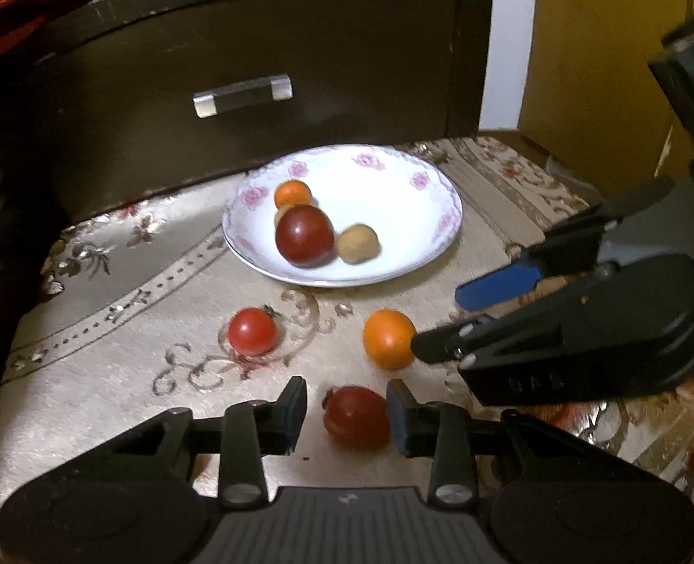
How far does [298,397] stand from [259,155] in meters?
0.291

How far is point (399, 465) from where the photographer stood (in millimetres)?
159

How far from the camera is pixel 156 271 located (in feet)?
0.867

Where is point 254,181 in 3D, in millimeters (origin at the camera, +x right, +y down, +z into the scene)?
(-79, -87, 295)

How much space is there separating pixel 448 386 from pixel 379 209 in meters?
0.161

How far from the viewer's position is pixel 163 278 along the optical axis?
0.849 ft

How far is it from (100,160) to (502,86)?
88.5cm

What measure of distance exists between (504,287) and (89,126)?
0.369 meters

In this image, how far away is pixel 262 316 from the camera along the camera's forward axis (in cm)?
20.4

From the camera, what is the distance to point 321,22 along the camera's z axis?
266 mm

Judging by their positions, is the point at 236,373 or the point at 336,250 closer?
the point at 236,373

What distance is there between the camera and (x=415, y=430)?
0.098 meters

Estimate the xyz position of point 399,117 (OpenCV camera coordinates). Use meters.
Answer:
(0.057, -0.179, 0.360)

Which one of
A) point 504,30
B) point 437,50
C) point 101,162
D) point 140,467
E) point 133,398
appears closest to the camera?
point 140,467

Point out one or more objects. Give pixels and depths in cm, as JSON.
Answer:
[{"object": "white plate", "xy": [434, 252], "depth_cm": 22.1}, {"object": "red tomato", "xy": [356, 417], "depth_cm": 15.7}]

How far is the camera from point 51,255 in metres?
0.282

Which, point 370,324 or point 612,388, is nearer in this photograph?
point 612,388

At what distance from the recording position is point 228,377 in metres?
0.198
